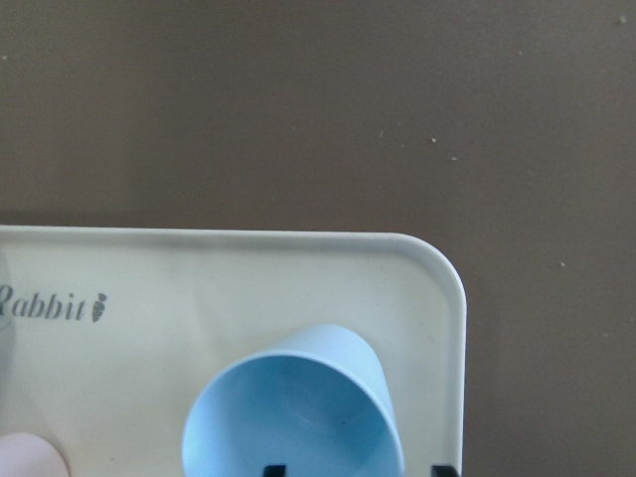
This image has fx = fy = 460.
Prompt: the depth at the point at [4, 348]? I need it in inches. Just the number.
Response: 10.7

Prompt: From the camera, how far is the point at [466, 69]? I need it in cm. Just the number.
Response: 21.8

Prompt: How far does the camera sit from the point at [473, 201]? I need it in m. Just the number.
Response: 0.221

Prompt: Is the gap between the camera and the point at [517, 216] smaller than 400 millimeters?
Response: Yes.

